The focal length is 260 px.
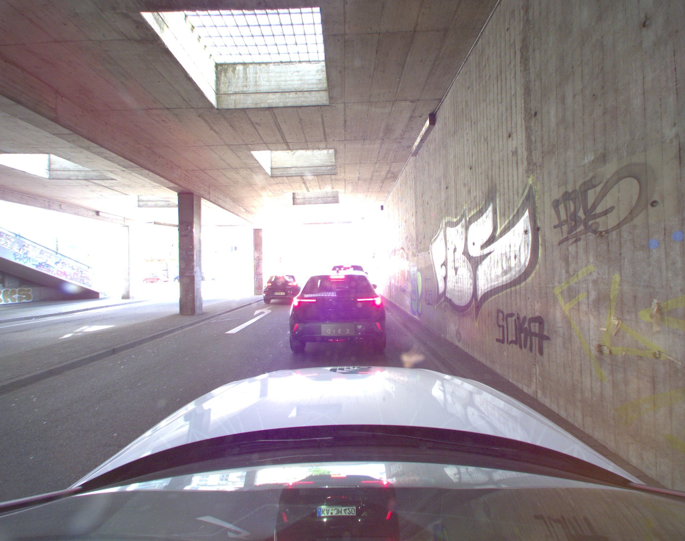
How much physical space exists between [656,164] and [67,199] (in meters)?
17.4

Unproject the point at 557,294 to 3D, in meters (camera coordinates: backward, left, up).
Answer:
(-2.48, -2.04, -0.24)

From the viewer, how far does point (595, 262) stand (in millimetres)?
2113

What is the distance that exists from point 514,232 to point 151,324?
862 centimetres

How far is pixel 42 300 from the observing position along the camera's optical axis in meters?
14.1

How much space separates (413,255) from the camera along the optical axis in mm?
7708

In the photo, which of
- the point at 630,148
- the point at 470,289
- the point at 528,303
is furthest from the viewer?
the point at 470,289

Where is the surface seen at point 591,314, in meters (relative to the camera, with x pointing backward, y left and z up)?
(-2.16, -2.05, -0.38)

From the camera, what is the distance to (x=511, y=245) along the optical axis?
317 centimetres

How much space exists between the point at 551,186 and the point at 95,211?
19.0m

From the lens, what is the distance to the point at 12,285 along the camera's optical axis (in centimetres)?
1296

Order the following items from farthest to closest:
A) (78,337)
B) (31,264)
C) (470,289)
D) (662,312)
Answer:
(31,264) > (78,337) > (470,289) > (662,312)

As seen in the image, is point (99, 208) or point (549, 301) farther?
point (99, 208)

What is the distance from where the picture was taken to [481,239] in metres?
3.85

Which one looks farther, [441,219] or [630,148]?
[441,219]

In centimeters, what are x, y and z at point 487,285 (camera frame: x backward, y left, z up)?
(-368, -202, -24)

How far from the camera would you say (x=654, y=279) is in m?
1.72

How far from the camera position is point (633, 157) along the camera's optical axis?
5.93 feet

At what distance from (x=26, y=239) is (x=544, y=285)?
22045 mm

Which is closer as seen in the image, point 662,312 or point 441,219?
point 662,312

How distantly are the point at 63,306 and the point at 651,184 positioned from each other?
1952cm

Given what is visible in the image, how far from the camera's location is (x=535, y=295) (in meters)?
2.79

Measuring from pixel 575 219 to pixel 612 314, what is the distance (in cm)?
83
